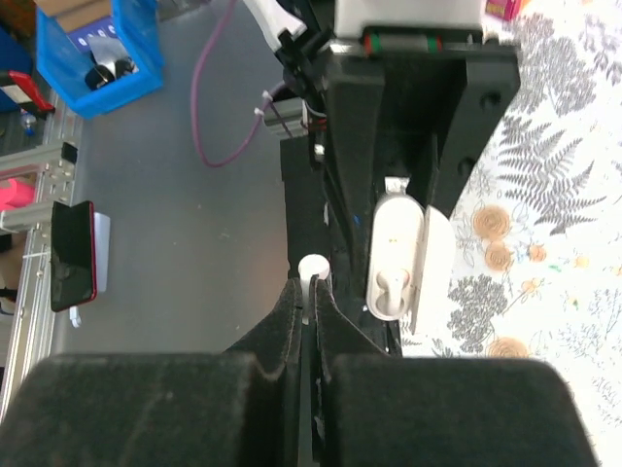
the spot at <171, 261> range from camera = 54.6 cm
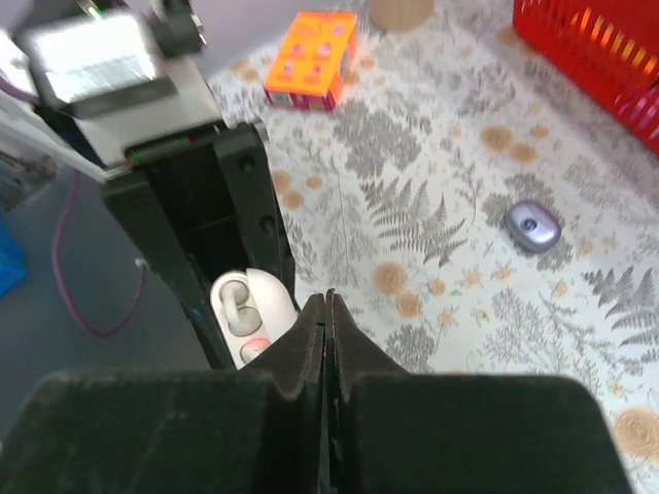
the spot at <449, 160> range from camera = 53.6 cm
